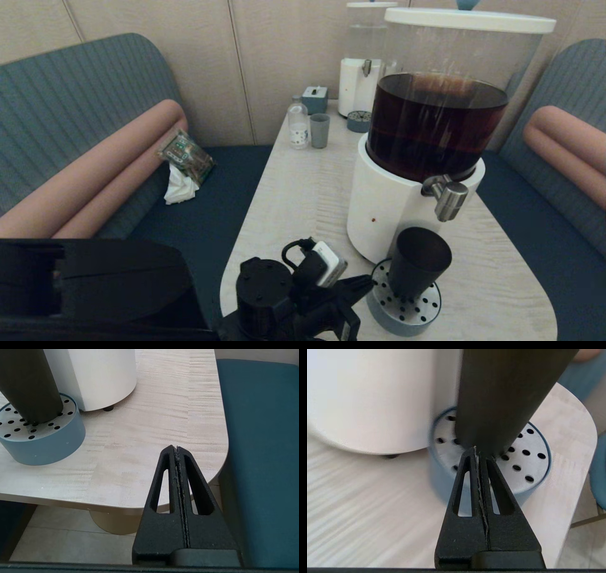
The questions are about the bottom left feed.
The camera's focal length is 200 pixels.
Q1. Depth of the cup at (22,383) from the viewer? Answer in metres. Reply in plain English.
A1. Approximately 0.247m.

Q2. For point (292,371) and point (280,543), whose distance to the camera is larger? Reply in plain English.
A2. I think point (292,371).

Q3. Need the closer of point (39,489) and point (22,514) to the camera. Reply in plain English.
A3. point (39,489)

Q4. How far does the camera sit from point (95,493)? Answer in metres. Reply in plain English.
A4. Somewhere near 0.270m.

Q5. The cup at (22,383) is how far from point (45,432)? Answer in metres. Reply in plain English.
A5. Just about 0.065m.

Q6. Looking at this photo, what's the depth of point (45,432)? Answer in metres. Reply in plain English.
A6. 0.281m, roughly.

Q7. How far would I have to move to get from point (280,543) to point (22,514) in a straight line? Answer in metres. Reply in plain English.
A7. Approximately 1.038m.

Q8. How far off is point (292,371) from point (75,380)? Answer in metres. Reply in plain English.
A8. Around 1.250m.

